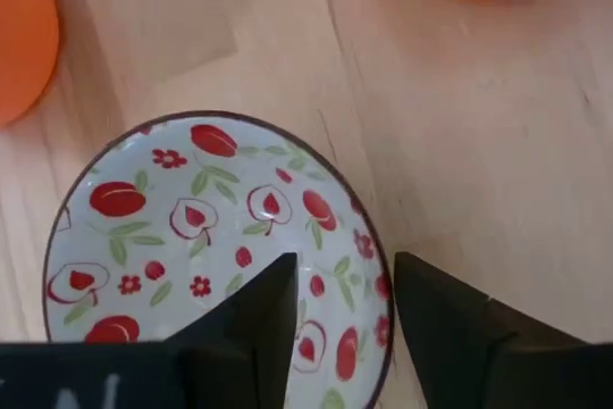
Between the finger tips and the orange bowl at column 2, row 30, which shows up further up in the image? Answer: The orange bowl at column 2, row 30
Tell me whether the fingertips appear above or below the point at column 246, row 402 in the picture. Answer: Above
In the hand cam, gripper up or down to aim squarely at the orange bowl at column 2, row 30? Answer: Up
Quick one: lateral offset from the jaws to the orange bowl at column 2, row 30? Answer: 5.6 inches to the left
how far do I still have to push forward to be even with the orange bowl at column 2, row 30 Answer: 2.9 inches
